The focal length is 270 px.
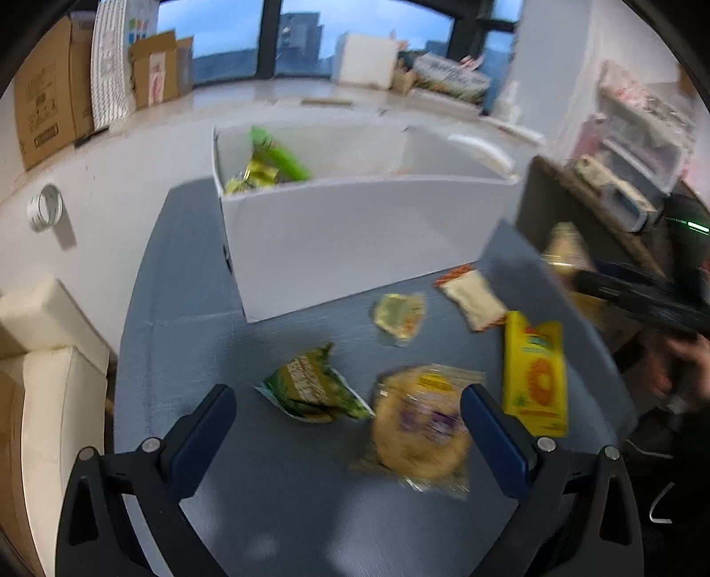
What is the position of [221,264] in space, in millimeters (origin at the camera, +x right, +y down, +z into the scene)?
(-134, -45, 260)

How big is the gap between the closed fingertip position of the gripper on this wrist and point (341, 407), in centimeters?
3.9

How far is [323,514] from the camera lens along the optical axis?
138 mm

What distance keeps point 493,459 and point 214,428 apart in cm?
9.8

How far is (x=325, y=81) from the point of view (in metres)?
0.61

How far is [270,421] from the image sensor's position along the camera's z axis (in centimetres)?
17.4

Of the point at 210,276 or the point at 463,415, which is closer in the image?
the point at 463,415

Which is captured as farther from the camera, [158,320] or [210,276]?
[210,276]

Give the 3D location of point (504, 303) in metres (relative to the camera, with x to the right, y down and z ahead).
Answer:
(0.181, -0.005, 0.283)

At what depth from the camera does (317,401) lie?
6.22 inches

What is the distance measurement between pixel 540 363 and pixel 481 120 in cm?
72.4

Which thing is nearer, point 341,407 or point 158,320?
point 341,407

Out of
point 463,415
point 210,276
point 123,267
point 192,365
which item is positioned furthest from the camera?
point 123,267

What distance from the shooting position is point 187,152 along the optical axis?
333 millimetres

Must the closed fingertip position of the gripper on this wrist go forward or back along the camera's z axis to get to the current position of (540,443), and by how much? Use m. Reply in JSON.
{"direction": "back", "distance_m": 0.069}

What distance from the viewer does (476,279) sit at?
27.6 cm

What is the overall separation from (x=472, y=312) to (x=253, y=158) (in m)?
0.26

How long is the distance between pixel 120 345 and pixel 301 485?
0.666 ft

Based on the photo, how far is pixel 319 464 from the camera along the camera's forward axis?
161 millimetres

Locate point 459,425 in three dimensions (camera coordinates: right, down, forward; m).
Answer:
(0.077, 0.083, 0.169)

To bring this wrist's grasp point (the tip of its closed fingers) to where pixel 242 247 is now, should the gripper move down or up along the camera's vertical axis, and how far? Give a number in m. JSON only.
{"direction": "up", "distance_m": 0.073}

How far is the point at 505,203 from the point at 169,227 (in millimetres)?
409

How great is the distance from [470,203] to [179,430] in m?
0.27

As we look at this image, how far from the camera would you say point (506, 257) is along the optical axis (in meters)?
0.35

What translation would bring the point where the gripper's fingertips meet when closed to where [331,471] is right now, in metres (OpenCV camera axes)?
(-0.012, 0.074, 0.028)

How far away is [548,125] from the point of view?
493 mm

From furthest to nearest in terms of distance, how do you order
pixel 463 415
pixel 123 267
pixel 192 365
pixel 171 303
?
pixel 123 267 > pixel 171 303 > pixel 192 365 > pixel 463 415
